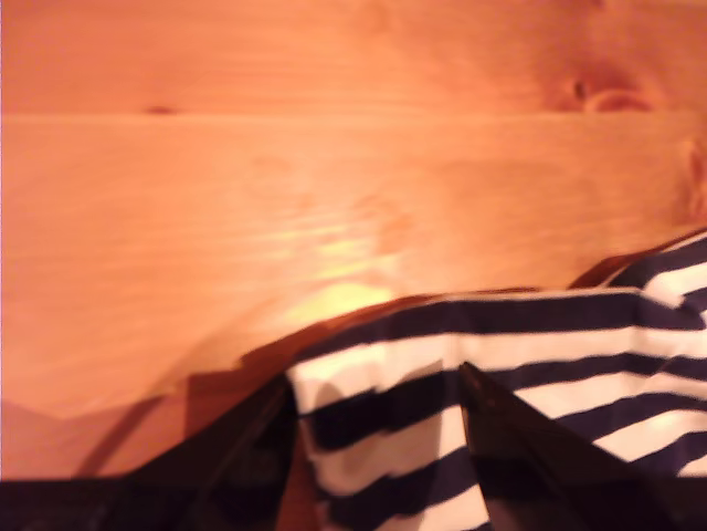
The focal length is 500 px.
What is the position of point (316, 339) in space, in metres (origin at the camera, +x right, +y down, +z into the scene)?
(-0.014, 0.018, 0.143)

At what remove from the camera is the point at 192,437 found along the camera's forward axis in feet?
0.307

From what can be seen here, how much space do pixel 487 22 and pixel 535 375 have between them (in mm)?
122

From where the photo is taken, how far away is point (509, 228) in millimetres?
173

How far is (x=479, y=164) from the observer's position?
0.170m

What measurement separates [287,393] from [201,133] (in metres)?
0.074

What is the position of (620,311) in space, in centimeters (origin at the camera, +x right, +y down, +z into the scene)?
(8.3, 1.2, 16.4)

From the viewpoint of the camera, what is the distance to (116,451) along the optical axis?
122 millimetres

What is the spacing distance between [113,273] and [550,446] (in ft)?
0.350

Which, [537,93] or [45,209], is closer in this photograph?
[45,209]

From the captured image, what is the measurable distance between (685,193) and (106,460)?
0.229 meters

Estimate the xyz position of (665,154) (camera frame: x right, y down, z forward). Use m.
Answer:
(0.123, -0.050, 0.206)

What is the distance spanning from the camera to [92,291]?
0.404 ft

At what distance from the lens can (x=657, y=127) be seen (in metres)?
0.206

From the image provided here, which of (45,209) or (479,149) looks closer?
(45,209)

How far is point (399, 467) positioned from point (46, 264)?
0.101m

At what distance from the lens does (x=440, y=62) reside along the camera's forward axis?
167 millimetres

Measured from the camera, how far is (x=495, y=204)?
171mm

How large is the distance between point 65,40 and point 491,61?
130mm

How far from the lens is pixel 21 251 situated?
0.387 feet
